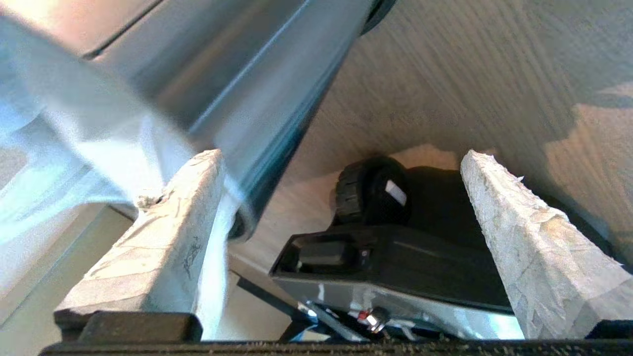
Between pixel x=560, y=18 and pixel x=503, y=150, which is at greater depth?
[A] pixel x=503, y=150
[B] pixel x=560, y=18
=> [A]
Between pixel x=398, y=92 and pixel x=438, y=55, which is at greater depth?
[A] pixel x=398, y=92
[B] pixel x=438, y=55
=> [A]
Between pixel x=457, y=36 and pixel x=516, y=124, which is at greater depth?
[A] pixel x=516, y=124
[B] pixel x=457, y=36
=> [A]
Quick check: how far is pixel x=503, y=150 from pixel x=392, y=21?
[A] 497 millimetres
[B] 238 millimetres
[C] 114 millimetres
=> [B]
